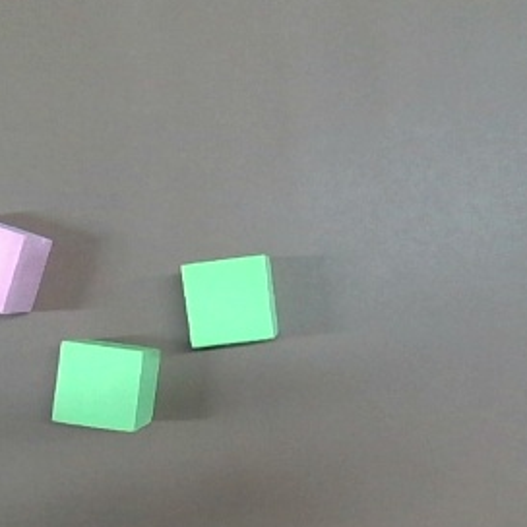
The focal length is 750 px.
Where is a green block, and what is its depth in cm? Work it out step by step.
Position in the image: (105, 384)
Edges: (57, 380), (155, 392)
Span in pixels = sqrt((155 - 57)^2 + (392 - 380)^2) = 99 px
Actual span: about 7.1 cm
Distance from the camera = focal length * actual span / span in pixels = 750 * 7.1 / 99 = 53.8 cm
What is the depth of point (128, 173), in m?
0.583
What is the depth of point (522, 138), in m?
0.577
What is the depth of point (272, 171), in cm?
58.2
